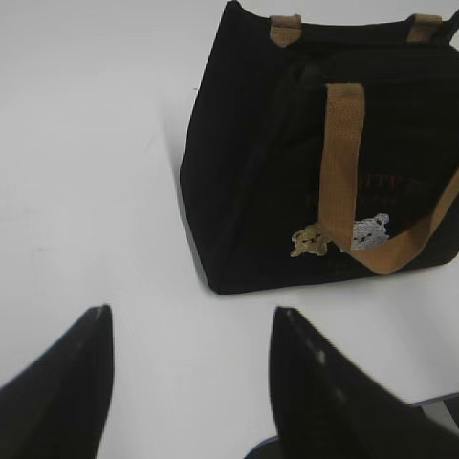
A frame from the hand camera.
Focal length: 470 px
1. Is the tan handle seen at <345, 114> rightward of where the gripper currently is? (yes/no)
Yes.
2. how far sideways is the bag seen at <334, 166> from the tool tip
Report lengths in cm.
Right by 9.7 centimeters.
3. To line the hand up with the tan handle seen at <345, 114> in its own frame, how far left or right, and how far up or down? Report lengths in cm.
Right by 9.7 centimeters and up by 2.9 centimeters.
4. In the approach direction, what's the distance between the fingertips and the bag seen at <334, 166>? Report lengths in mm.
207 millimeters.
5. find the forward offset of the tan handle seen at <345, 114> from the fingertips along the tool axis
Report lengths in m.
0.197 meters.
